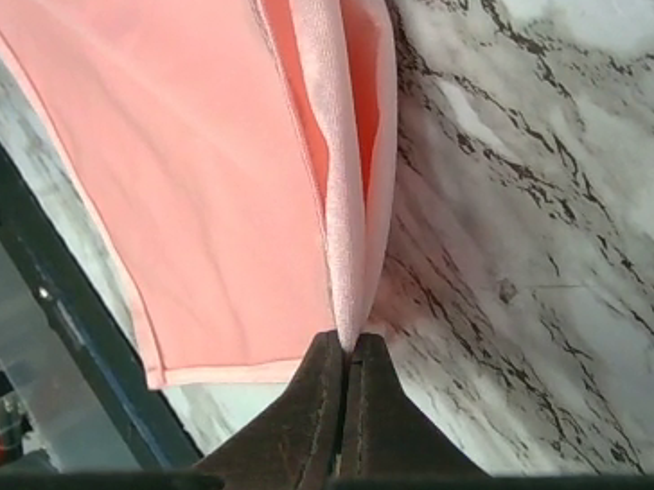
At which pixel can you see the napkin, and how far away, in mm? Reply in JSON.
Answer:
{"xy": [146, 56], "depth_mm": 237}

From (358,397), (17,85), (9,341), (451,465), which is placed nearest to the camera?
(451,465)

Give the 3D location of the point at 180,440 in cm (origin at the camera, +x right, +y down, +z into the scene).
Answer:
(-8.4, 11.3, 41.2)

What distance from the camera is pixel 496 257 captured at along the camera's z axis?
149 millimetres

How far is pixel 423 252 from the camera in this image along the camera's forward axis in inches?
6.58

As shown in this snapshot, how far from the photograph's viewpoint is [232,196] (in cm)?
23.2

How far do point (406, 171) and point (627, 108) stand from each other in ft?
0.190

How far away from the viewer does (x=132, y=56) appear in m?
0.243

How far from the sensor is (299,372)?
0.120 m

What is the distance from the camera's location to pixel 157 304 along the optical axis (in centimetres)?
33.1

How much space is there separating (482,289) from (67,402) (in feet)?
1.848

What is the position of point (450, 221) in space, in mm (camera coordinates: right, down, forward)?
(27, -5, 156)

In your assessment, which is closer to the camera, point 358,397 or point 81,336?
point 358,397

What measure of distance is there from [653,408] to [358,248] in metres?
0.067

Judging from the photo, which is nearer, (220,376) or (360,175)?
(360,175)

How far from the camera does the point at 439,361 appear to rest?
0.591 feet

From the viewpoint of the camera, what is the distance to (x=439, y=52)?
0.138 m

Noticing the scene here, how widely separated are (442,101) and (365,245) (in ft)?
0.114
